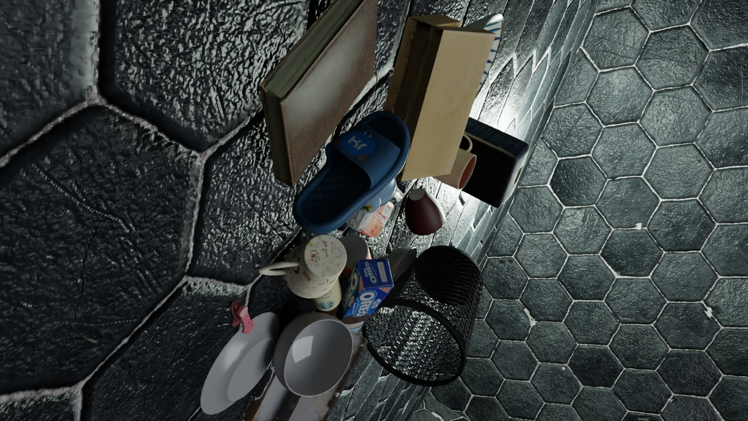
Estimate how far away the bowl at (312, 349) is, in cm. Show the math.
Edge pixels: (312, 312), (312, 396)
True span ≈ 13.6 cm
Apparent span = 396 - 312 = 84 px
Focal length ≈ 540 px
Depth = focal length · true span / apparent span = 540 · 13.6 / 84 = 87.4 cm
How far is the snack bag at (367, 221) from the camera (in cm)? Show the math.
Edge pixels: (390, 201), (367, 236)
True span ≈ 7.6 cm
Apparent span = √((390 - 367)² + (236 - 201)²) = 42 px
Depth = focal length · true span / apparent span = 540 · 7.6 / 42 = 97.7 cm
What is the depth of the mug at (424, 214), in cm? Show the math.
Edge pixels: (421, 187), (421, 235)
True span ≈ 10.6 cm
Apparent span = 235 - 187 = 48 px
Depth = focal length · true span / apparent span = 540 · 10.6 / 48 = 119.2 cm
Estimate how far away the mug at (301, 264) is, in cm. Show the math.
Edge pixels: (263, 275), (331, 235)
True span ≈ 11.0 cm
Apparent span = √((331 - 263)² + (275 - 235)²) = 79 px
Depth = focal length · true span / apparent span = 540 · 11.0 / 79 = 75.2 cm
